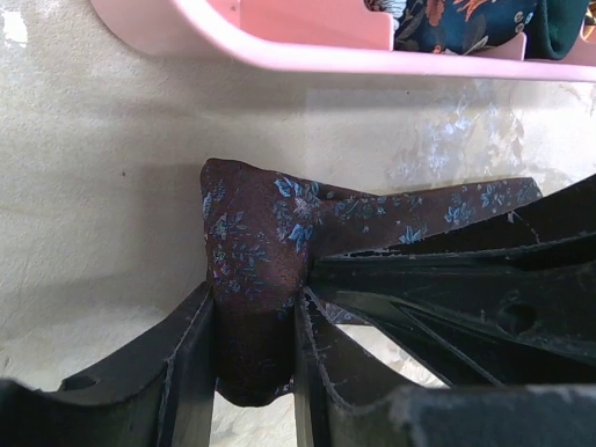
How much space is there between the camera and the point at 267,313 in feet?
0.401

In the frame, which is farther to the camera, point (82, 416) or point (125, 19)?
point (125, 19)

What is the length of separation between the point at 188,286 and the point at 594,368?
13.6 cm

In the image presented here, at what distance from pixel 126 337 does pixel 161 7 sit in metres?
0.128

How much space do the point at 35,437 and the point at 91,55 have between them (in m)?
0.134

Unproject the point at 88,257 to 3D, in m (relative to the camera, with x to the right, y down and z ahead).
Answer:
(-0.074, 0.012, 0.156)

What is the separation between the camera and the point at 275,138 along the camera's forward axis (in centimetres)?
19.0

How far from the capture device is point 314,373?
0.078 metres

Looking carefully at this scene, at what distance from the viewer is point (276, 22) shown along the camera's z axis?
148mm

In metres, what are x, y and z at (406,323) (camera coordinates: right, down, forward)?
(0.036, 0.034, 0.154)

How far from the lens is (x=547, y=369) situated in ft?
0.385

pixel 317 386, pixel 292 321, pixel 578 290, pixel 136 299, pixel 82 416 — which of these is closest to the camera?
pixel 82 416

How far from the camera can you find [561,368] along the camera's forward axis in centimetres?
11.3

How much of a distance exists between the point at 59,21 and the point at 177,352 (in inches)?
4.38

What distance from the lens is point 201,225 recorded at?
0.179m

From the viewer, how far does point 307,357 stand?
0.285 feet

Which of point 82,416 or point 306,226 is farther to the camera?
point 306,226

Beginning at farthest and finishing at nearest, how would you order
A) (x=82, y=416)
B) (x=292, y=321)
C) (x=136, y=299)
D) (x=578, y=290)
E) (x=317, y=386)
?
1. (x=136, y=299)
2. (x=292, y=321)
3. (x=578, y=290)
4. (x=317, y=386)
5. (x=82, y=416)

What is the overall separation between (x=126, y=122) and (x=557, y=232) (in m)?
0.135

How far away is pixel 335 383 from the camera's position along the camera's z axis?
0.072 m

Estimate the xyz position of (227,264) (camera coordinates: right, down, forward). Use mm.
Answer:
(-19, 11, 121)

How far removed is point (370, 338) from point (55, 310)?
0.166 metres
